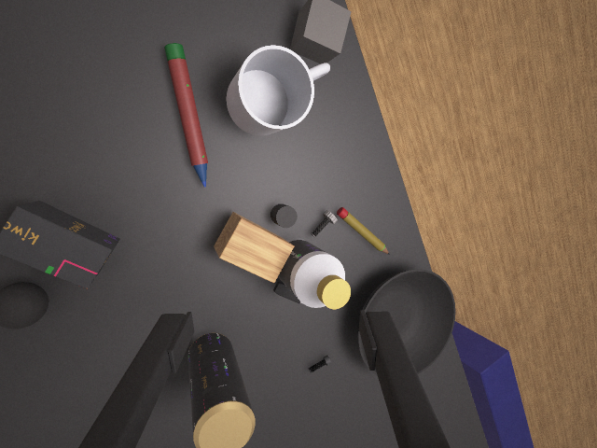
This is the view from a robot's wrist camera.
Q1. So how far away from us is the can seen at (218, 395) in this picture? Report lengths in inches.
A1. 11.4 inches

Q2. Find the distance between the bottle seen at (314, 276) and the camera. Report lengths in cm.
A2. 32.2 centimeters

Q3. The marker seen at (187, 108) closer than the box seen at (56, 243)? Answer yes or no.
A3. no

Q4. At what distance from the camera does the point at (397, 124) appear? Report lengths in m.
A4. 1.386 meters

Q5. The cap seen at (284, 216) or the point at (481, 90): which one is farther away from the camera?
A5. the point at (481, 90)

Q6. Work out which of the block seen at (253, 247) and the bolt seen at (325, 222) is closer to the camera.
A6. the block

